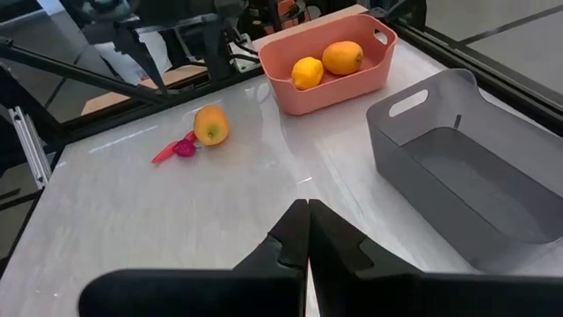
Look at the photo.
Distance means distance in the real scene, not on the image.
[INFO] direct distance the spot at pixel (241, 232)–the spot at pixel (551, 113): 402 millimetres
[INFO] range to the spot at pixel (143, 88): 567 millimetres
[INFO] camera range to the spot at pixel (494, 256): 224 millimetres
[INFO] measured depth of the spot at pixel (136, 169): 478 millimetres
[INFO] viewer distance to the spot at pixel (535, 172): 298 millimetres
